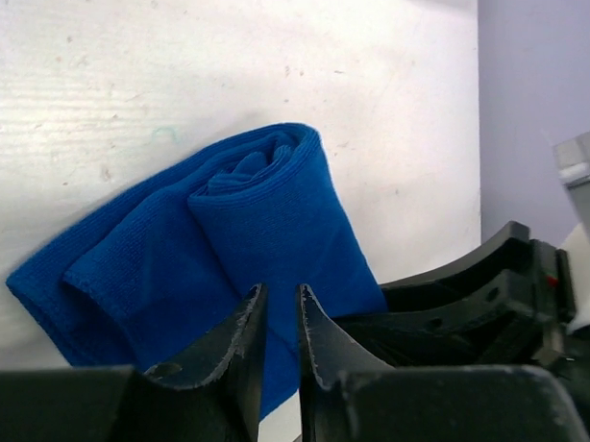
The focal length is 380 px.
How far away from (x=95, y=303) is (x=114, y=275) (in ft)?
0.04

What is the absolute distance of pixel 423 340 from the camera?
0.18m

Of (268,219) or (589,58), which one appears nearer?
(268,219)

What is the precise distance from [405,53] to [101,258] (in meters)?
0.36

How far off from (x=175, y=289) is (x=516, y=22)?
66.3 centimetres

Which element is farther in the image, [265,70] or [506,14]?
[506,14]

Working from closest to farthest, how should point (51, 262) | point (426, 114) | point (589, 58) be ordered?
1. point (51, 262)
2. point (426, 114)
3. point (589, 58)

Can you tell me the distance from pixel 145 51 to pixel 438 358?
0.683 feet

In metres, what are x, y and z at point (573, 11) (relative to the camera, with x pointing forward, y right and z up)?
(0.531, 0.401, 0.303)

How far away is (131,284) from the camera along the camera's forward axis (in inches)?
6.42

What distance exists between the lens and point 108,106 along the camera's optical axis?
171mm

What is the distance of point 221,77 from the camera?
218mm

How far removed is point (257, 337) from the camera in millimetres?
104

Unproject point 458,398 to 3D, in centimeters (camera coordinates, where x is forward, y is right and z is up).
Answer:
(3.1, 1.4, -1.5)

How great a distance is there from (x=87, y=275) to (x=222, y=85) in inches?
5.01

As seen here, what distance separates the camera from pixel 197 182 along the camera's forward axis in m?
0.19

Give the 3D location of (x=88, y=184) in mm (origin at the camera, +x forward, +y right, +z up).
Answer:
(166, -91, 16)

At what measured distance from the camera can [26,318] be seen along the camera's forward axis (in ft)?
0.49

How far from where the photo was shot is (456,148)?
20.49 inches

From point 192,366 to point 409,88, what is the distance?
39.8cm

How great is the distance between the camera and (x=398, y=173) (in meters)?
0.39

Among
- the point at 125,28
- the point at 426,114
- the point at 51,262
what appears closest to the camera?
the point at 51,262
